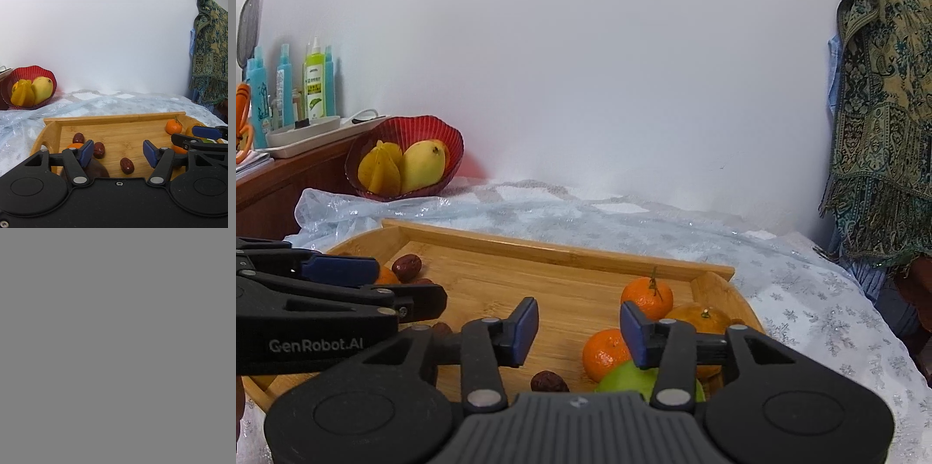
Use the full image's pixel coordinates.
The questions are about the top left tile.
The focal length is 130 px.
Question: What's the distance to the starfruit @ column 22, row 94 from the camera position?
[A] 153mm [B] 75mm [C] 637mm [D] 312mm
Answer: [D]

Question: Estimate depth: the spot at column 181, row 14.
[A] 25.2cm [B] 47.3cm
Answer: [B]

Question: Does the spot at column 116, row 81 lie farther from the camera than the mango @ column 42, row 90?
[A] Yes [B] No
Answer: [A]

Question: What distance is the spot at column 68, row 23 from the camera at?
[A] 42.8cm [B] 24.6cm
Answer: [A]

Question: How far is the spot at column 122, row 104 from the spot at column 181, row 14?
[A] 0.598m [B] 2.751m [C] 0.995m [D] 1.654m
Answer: [A]

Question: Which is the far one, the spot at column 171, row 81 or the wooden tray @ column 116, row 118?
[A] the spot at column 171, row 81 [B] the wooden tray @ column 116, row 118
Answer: [A]

